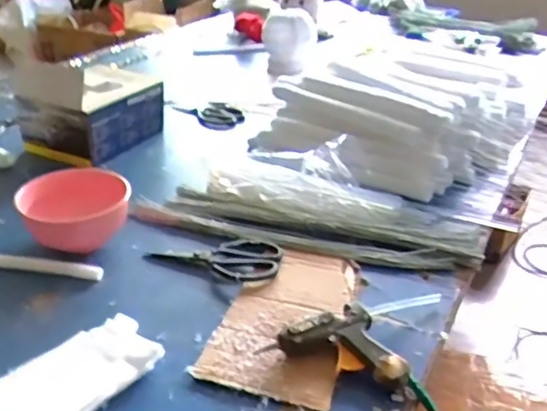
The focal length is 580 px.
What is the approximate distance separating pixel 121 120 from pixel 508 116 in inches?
27.40

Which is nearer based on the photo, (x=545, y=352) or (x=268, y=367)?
(x=268, y=367)

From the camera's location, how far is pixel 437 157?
91.0 cm

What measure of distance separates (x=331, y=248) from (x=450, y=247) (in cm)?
16.2

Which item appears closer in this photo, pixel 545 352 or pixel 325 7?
pixel 545 352

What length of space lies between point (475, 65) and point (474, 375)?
82.6cm

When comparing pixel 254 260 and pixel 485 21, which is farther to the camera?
pixel 485 21

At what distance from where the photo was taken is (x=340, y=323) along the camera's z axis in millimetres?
625

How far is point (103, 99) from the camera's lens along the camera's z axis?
1057 mm

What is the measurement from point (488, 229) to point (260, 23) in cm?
111.8

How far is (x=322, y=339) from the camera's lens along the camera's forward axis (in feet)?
2.027

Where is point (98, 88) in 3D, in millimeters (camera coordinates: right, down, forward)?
(-335, -224, 1102)

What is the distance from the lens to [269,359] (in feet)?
2.022

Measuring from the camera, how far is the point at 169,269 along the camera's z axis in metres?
0.763

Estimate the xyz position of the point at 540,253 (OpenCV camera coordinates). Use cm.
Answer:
(81.6, 14.8, 176.5)

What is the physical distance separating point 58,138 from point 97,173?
10.27 inches

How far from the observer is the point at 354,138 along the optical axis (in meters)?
0.949

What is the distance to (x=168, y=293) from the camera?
0.724 meters

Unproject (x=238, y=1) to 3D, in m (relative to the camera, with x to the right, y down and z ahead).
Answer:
(-0.113, -0.667, 1.886)

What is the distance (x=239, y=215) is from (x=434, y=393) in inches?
15.47

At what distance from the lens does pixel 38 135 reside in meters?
1.055

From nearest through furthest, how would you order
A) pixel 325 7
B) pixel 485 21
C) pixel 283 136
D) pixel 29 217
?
pixel 29 217, pixel 283 136, pixel 485 21, pixel 325 7

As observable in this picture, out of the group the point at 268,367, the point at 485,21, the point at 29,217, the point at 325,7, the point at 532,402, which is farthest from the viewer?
the point at 325,7
